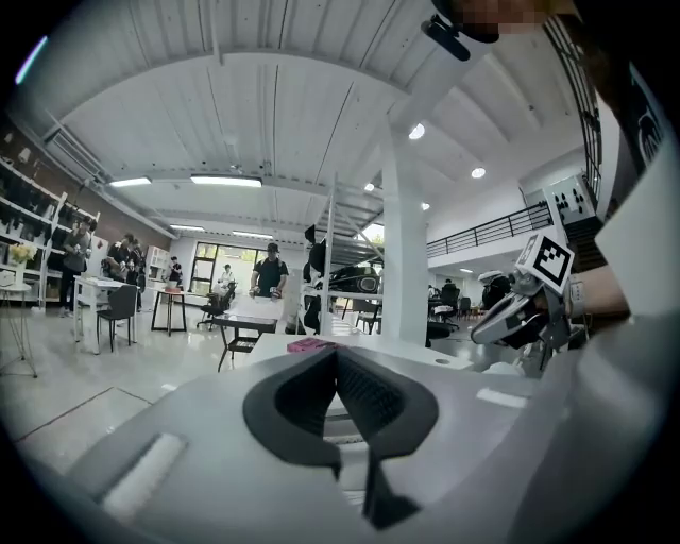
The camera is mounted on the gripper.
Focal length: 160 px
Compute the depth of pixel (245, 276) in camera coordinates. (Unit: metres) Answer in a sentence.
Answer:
Its depth is about 4.38 metres.
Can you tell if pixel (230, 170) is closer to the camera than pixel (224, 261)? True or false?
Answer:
True.
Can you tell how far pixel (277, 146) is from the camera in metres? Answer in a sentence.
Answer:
Pixel (277, 146) sits about 1.88 metres away.
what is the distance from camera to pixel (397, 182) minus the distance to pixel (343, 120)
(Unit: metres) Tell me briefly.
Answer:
Something like -0.37 metres.
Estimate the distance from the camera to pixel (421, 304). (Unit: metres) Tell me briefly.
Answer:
About 1.03 metres from the camera.
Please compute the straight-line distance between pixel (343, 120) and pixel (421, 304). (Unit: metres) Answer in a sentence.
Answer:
It comes to 2.14 metres.
